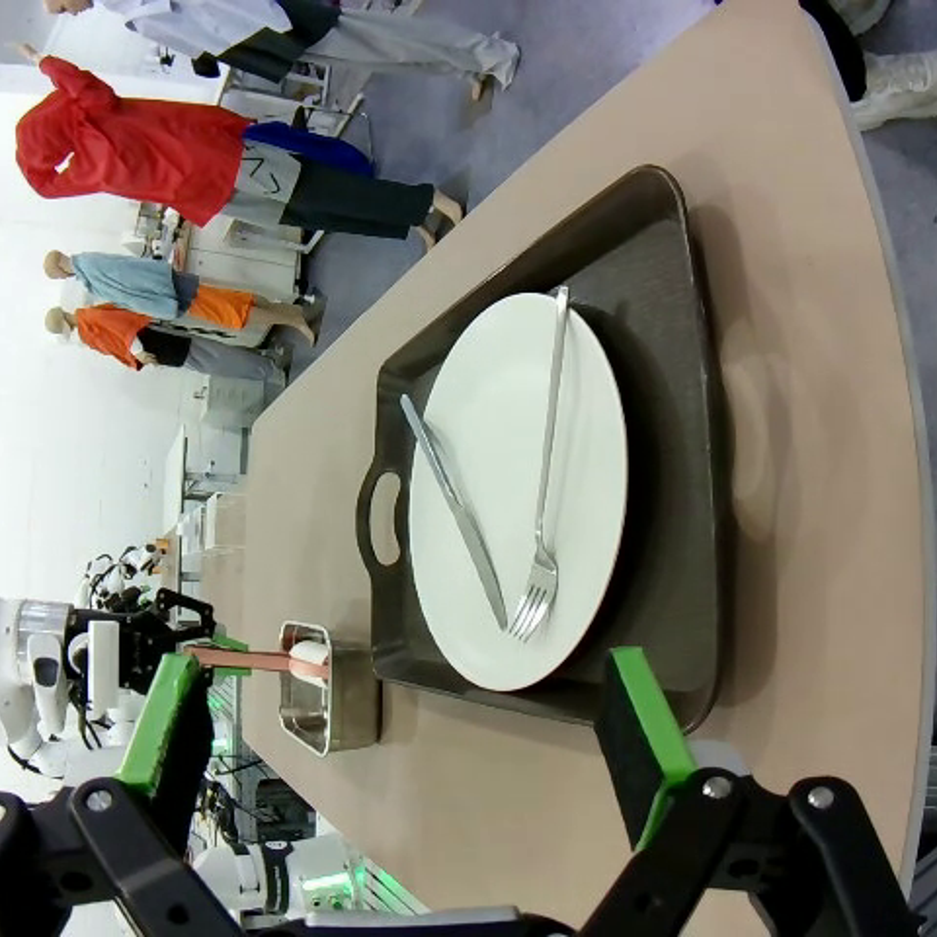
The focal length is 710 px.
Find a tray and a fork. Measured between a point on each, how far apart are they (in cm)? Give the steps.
Tray: pixel (623, 252), depth ≈ 40.0 cm
Fork: pixel (541, 586), depth ≈ 42.4 cm
Difference across the image ≈ 20.8 cm
Depth difference = 42.4 - 40.0 = 2.4 cm
Straight-line distance = √(difference across the image² + depth difference²) = √(20.8² + 2.4²) = 20.9 cm
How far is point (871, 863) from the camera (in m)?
0.072
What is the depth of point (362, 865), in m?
1.012
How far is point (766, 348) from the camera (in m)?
0.304
